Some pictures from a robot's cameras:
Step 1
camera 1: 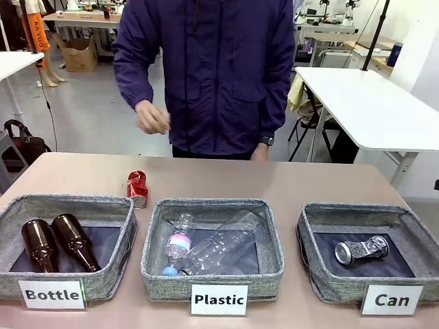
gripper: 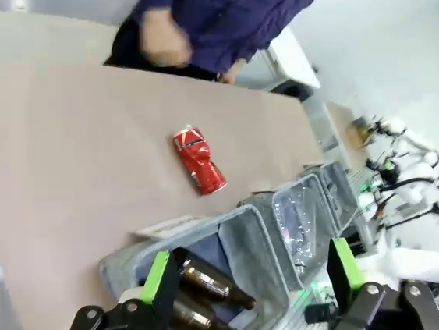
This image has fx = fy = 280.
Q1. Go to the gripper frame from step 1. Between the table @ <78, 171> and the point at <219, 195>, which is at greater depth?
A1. The point at <219, 195>

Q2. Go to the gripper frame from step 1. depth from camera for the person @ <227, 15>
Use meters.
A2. Approximately 0.607 meters

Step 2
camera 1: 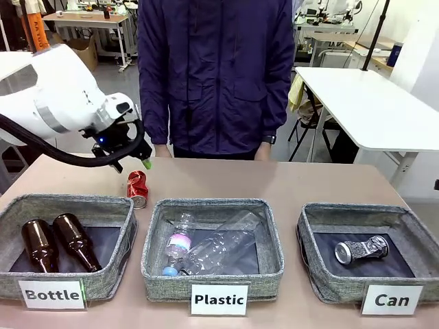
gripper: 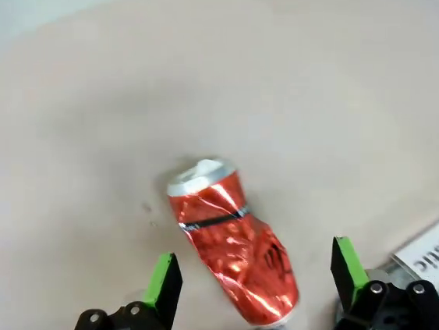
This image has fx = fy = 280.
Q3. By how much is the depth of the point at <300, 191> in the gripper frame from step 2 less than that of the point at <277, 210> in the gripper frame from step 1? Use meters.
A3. 0.478 meters

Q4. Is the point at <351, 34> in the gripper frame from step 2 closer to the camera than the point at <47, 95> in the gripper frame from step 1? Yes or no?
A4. Yes

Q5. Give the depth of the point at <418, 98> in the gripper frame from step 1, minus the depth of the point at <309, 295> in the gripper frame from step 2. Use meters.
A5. 2.722 meters

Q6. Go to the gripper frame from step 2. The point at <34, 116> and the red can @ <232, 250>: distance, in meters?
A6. Approximately 0.178 meters

